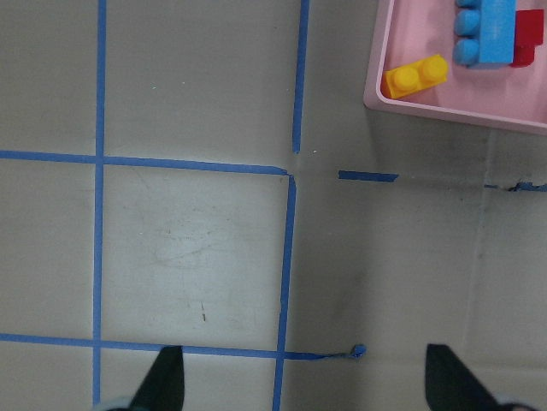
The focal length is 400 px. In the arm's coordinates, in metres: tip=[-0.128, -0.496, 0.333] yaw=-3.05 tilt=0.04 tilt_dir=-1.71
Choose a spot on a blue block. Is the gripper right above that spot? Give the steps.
Blue block: pixel (485, 21)
Going straight down, the gripper lands at: (285, 233)
Gap right in the image ≈ 0.225 m
Gap up in the image ≈ 0.236 m
Image right, in the arm's axes = (cos(yaw), sin(yaw)) = (cos(-3.05), sin(-3.05)) = (-0.996, -0.091)
Image up, in the arm's axes = (-sin(yaw), cos(yaw)) = (0.091, -0.996)
Move = gap right · image right + gap up · image up = 0.225 · (-0.996, -0.091) + 0.236 · (0.091, -0.996) = (-0.203, -0.256) m
Target = tip + move = (-0.128, -0.496) + (-0.203, -0.256) = (-0.331, -0.752) m
Length of the move = √((-0.203)² + (-0.256)²) = 0.327 m
Lined up (within 0.02 m)? 0.327 ≥ 0.02, so no
